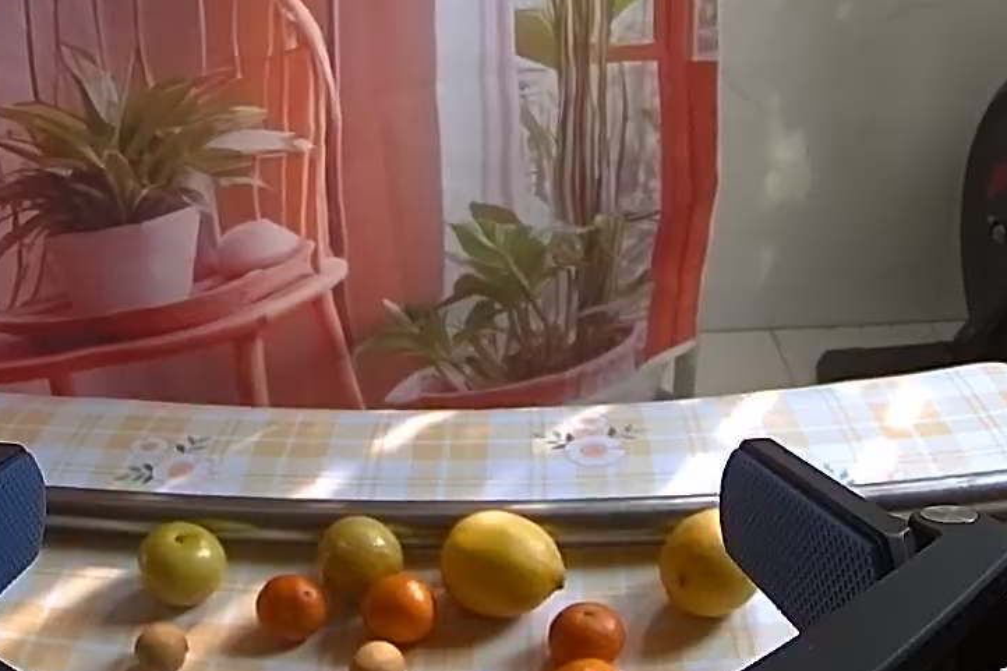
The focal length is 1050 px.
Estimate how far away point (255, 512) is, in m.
0.569
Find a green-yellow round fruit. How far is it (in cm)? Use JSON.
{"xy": [177, 561], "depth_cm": 51.9}
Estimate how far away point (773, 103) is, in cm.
153.6
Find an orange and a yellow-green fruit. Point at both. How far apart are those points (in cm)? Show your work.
Orange: at (402, 606), depth ≈ 49.0 cm
Yellow-green fruit: at (502, 561), depth ≈ 49.5 cm
Offset in the image plane ≈ 5.4 cm
Depth offset = 49.5 - 49.0 = 0.5 cm
Total distance = sqrt(offset in the image plane^2 + depth offset^2) = sqrt(5.4^2 + 0.5^2) = 5.4 cm
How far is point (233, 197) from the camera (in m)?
0.934
